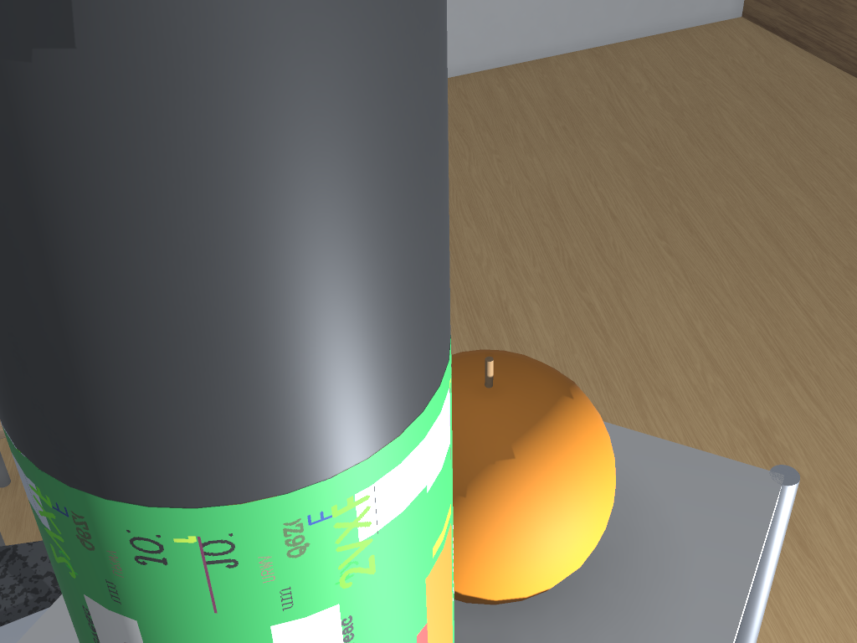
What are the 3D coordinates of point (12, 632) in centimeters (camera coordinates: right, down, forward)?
(-41.1, 30.7, 104.5)

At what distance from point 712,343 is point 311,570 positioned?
230.3 centimetres

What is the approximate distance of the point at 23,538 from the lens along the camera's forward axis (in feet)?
6.479

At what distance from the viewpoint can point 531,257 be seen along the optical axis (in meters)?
2.690

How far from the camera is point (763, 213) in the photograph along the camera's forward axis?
2.836 meters

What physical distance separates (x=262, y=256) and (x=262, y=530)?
54mm

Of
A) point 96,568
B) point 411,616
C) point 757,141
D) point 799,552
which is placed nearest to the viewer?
point 96,568

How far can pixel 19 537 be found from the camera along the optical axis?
197.8 cm

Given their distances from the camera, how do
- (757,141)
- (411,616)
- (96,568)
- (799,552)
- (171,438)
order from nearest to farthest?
(171,438), (96,568), (411,616), (799,552), (757,141)

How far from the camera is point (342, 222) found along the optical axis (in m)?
0.153

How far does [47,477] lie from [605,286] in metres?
2.452

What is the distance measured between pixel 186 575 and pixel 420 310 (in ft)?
0.204

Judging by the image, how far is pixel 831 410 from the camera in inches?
86.92

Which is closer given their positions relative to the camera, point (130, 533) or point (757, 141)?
point (130, 533)

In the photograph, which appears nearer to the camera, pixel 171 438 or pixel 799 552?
pixel 171 438

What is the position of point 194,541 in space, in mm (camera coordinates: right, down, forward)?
(-40, 37, 179)

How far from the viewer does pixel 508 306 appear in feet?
8.288

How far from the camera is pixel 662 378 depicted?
7.549 feet

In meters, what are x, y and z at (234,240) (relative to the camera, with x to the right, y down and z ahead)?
(-0.027, -0.011, 0.146)

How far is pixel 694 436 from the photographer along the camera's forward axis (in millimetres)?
2155

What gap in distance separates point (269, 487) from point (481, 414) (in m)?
0.143

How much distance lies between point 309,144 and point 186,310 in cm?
3.0

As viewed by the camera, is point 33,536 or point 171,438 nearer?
point 171,438
